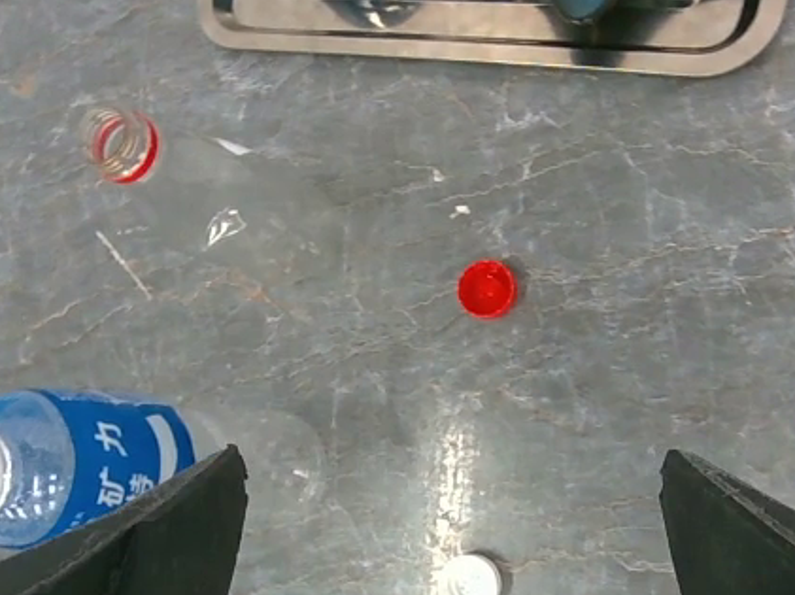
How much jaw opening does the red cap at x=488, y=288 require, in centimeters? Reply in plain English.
Somewhere near 3.1 cm.

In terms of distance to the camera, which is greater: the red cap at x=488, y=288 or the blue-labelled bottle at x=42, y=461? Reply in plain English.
The red cap is farther.

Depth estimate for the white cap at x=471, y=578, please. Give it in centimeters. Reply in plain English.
It's about 37.5 cm away.

